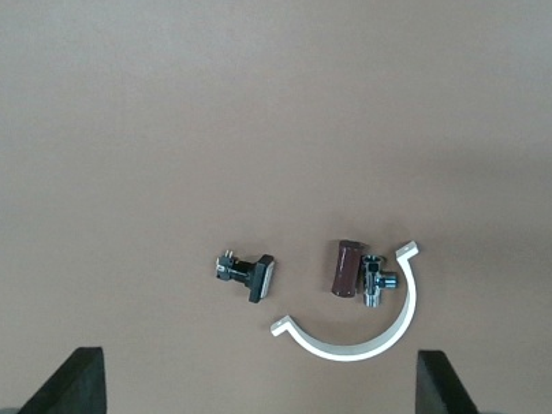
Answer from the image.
Q: what is distance of the white curved clip near <358, 353> to the camera
Measure in centimeters.
A: 63.9cm
Q: In this picture, how far from the camera is the point at <77, 368>? Measure in centimeters.
A: 14.1cm
Q: Report the depth value at the point at <227, 291>. Measure in centimeters.
A: 65.1cm
